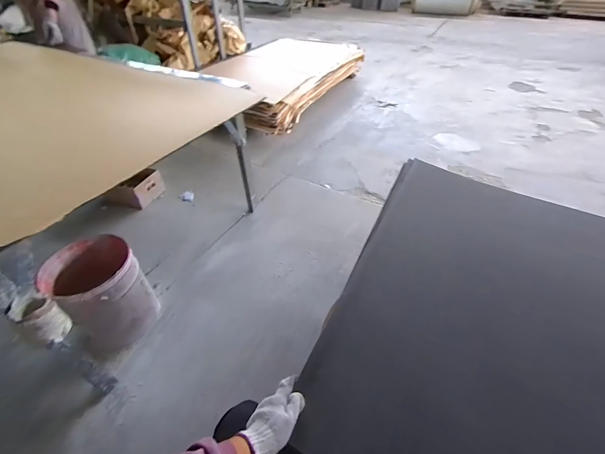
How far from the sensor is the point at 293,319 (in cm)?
139.5

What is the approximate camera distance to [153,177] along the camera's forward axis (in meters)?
2.070

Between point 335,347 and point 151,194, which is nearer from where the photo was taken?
point 335,347

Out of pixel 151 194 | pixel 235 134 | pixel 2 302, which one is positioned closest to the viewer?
pixel 2 302

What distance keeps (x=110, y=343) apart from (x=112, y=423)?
0.916 ft

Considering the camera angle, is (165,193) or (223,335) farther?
(165,193)

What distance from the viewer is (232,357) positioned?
4.112 feet

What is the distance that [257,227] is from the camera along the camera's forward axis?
1794 millimetres

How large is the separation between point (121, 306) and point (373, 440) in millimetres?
1026

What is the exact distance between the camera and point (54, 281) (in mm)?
1094

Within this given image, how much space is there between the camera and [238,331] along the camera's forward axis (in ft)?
4.363

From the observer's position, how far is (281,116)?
2.676 m

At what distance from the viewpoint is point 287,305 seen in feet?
4.781

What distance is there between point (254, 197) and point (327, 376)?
147.1cm

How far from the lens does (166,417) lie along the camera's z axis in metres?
1.108

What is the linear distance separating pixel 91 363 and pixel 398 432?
115.0 centimetres

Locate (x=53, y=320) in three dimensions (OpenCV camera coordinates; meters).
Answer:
(-0.714, 0.270, 0.832)

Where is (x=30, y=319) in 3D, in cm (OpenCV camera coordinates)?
(-74.4, 25.4, 79.4)

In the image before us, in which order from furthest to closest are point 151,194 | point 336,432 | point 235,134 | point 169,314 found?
point 151,194
point 235,134
point 169,314
point 336,432

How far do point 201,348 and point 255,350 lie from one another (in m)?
0.231

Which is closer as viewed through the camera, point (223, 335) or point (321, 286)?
point (223, 335)

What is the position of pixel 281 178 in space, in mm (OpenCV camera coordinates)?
(-161, -376, 2260)

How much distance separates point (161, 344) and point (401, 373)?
1056 millimetres
